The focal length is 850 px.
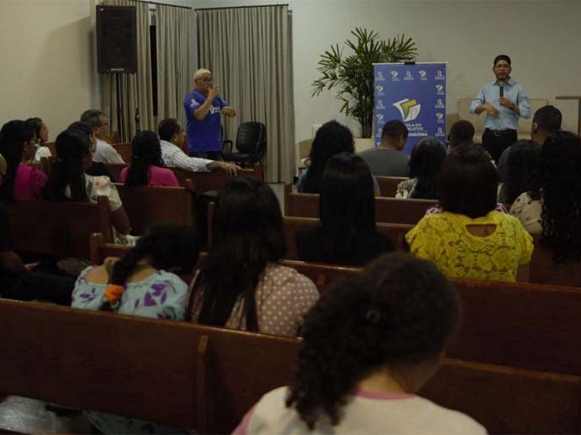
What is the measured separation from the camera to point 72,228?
164 inches

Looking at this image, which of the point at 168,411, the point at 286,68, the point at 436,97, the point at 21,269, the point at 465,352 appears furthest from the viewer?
the point at 286,68

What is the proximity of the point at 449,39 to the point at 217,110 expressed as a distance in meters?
3.48

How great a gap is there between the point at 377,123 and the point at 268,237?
6.76 metres

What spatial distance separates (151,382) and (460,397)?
0.82m

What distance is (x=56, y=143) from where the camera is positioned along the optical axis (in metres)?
4.40

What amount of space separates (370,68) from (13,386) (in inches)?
320

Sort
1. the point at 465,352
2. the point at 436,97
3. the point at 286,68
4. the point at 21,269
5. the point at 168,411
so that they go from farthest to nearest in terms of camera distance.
the point at 286,68 > the point at 436,97 > the point at 21,269 > the point at 465,352 > the point at 168,411

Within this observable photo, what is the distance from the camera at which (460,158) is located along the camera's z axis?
2789 mm

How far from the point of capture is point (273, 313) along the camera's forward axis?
2.22 m

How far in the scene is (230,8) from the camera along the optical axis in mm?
10807

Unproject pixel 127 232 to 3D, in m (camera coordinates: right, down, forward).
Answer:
(-0.84, 0.08, 4.38)

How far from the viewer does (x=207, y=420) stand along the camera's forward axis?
6.98 feet

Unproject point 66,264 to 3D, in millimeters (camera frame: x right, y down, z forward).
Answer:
(-1116, 237, 4201)

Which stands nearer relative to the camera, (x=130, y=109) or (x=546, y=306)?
(x=546, y=306)

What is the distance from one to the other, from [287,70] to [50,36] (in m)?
3.14

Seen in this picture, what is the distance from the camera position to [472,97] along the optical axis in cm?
1027

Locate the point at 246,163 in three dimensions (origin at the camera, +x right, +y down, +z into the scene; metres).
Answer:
(-0.54, -0.66, 10.24)

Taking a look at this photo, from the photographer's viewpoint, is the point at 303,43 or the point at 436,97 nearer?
the point at 436,97

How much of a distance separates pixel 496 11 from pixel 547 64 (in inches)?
34.1

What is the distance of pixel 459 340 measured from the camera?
8.75ft

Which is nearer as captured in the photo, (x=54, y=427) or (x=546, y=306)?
(x=546, y=306)

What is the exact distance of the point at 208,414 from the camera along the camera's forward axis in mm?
2131
